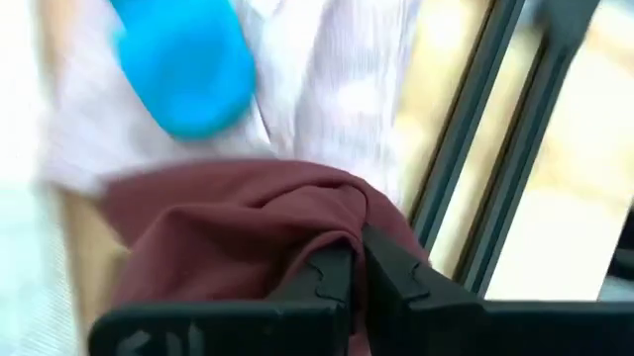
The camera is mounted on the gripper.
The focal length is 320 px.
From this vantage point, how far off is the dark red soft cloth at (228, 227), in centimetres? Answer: approximately 10.1 cm
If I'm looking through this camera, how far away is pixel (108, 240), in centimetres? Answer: approximately 27.3 cm
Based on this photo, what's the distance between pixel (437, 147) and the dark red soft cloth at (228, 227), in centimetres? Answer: approximately 21.6 cm
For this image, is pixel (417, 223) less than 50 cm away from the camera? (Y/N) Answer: Y
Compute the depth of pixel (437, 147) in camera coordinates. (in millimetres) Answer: approximately 269 mm
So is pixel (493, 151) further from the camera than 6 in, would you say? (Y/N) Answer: Y
